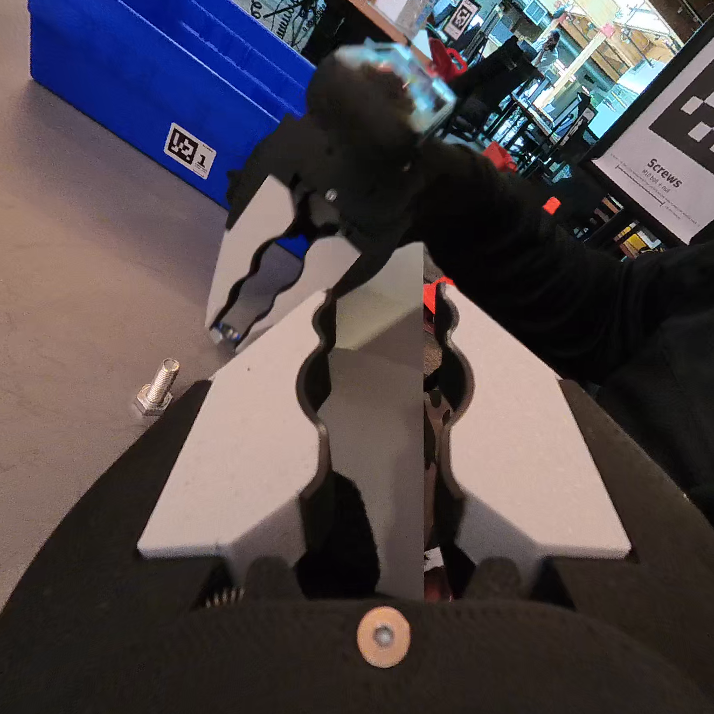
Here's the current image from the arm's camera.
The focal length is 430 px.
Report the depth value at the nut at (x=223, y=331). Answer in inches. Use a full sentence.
The z-distance from the camera to the nut at (x=223, y=331) is 11.0 in.
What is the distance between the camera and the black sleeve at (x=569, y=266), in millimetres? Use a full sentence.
From the lens, the black sleeve at (x=569, y=266) is about 358 mm away.
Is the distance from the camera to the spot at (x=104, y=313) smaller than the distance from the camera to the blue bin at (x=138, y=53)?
yes
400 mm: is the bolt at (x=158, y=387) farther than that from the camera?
no
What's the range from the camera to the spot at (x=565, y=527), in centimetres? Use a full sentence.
From the viewpoint of this photo, the spot at (x=565, y=527) is 6.4 cm away.
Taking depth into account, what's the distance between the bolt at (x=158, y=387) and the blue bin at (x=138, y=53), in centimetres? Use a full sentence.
Measured in 3D, the distance from the bolt at (x=158, y=387) to the blue bin at (x=138, y=53) is 26.5 cm.
